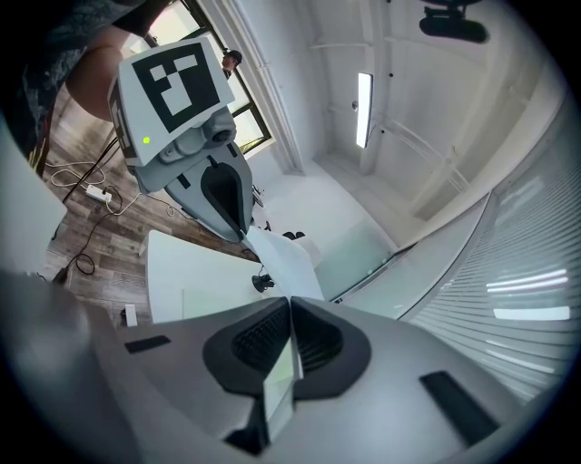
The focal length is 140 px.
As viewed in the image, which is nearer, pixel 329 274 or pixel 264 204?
pixel 329 274

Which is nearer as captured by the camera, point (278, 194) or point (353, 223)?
point (353, 223)

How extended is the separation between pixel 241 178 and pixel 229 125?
0.060 m

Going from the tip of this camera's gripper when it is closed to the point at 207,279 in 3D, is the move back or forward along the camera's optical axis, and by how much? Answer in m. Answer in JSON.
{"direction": "forward", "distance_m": 0.288}

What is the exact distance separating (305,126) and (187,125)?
322.7 centimetres

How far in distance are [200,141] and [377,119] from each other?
278.0cm

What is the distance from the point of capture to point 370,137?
1961 millimetres

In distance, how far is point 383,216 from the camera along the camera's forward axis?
2.436m

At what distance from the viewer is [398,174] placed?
86.28 inches

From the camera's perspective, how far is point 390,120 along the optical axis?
1.501 meters

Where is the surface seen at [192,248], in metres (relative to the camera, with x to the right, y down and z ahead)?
(-0.339, 0.061, 0.406)

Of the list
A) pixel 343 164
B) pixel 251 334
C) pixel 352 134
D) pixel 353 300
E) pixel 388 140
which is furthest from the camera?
pixel 343 164

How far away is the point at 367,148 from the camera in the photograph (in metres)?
2.170

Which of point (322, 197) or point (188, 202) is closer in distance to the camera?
point (188, 202)

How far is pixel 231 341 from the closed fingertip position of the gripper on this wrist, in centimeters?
6.7

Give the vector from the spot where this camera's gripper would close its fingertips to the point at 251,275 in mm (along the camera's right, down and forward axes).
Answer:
(-199, 176, 566)

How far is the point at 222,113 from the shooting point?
0.089 metres

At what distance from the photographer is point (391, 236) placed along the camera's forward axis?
2.276m

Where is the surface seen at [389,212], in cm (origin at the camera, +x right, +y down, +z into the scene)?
(203.7, -38.1, 242.2)

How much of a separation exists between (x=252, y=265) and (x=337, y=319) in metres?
0.753

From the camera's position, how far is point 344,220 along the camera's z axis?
2.594 m

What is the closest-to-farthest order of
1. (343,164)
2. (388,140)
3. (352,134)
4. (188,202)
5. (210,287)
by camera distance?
1. (188,202)
2. (210,287)
3. (388,140)
4. (352,134)
5. (343,164)

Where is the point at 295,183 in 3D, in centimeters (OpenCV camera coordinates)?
(11.5, -113.8, 314.4)

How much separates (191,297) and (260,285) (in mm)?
378

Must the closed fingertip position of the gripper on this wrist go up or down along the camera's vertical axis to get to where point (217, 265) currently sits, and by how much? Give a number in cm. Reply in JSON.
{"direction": "down", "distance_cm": 8.0}

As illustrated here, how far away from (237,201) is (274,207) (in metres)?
2.918

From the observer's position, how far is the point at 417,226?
218.6 cm
